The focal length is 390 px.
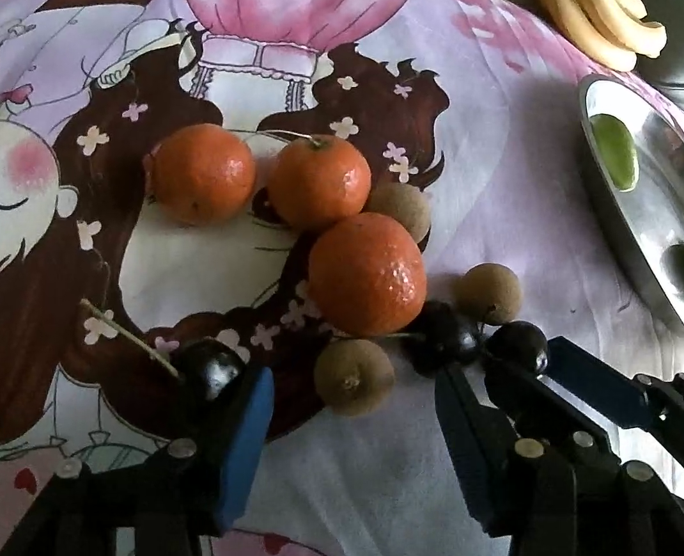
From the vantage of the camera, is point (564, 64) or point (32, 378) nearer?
point (32, 378)

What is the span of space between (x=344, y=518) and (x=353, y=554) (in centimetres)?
1.4

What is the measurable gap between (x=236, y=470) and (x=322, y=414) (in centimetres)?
5.5

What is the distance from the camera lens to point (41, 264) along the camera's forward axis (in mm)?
114

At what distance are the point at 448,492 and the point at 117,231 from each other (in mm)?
158

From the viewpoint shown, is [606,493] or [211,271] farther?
[211,271]

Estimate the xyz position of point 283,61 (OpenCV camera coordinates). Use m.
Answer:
(-0.031, -0.111, 0.178)

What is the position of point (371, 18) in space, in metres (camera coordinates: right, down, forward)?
(0.018, -0.165, 0.209)

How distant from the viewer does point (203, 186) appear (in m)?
0.121

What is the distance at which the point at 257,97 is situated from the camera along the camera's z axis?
16.6cm

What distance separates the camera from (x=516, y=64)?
233mm

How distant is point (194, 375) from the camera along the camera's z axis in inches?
4.26

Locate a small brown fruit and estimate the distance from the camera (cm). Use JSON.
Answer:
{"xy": [353, 373], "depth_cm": 11.9}

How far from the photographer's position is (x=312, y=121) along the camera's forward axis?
0.170 metres

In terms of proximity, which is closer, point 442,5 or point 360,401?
point 360,401

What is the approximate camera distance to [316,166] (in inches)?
5.16

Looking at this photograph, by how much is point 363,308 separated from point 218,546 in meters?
0.093

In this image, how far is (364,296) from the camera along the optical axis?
11.8 centimetres
